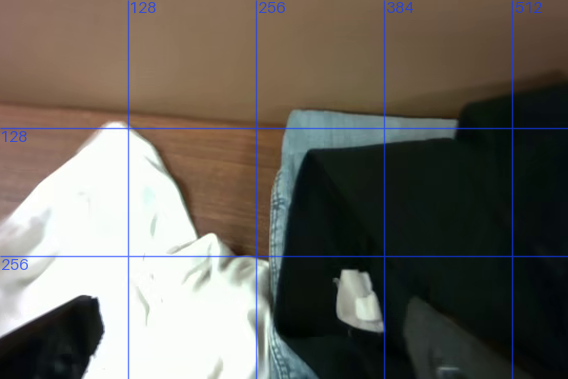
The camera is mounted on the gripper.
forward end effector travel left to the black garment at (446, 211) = 77 millimetres
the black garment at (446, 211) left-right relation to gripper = right
